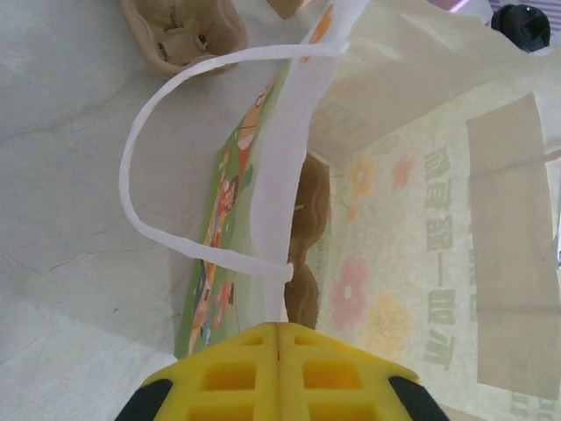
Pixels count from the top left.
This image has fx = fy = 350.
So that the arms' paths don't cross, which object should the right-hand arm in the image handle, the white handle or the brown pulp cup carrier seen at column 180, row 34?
the white handle
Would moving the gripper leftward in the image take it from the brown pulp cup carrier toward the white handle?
no
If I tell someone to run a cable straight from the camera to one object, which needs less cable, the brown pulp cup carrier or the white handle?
the white handle
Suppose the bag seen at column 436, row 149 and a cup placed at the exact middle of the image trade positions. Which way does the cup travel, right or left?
right
